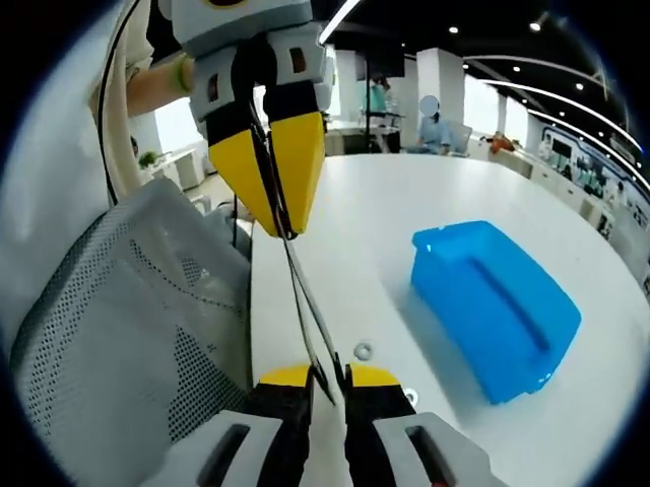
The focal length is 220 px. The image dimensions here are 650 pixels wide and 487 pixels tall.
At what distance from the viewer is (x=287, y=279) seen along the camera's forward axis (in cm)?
22.7

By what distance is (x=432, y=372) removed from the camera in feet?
0.447

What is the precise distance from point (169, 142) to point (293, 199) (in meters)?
4.878

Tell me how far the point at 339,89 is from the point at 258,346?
4.489m

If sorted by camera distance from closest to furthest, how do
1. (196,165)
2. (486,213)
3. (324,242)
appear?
(324,242), (486,213), (196,165)

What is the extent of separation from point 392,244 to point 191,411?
0.282 m

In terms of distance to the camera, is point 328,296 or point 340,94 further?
point 340,94

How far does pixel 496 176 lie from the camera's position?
0.569 metres

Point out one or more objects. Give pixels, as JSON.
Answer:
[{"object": "tweezers", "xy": [314, 304]}]

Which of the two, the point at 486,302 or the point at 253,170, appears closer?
the point at 253,170

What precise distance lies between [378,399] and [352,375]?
0.023 meters

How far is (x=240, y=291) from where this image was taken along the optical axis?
22.7 centimetres

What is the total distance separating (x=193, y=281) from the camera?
18.2 centimetres

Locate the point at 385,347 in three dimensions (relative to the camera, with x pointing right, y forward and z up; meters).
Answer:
(0.047, 0.159, -0.071)

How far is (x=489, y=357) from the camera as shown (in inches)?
4.30

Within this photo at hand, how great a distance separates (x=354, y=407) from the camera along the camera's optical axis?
6.2cm

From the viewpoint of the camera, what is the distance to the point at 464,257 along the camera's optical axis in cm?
22.1

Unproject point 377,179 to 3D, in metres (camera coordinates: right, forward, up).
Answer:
(0.115, 0.468, 0.188)
